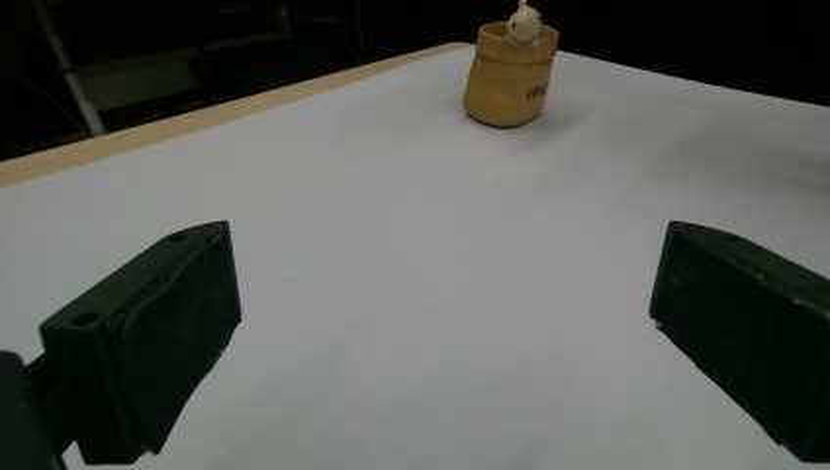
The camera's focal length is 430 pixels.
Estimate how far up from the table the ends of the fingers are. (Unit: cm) 9.9 cm
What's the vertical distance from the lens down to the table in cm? 16.9 cm
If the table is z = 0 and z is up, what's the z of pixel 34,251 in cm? 0.0 cm
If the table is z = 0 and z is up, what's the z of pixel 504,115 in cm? 1.5 cm
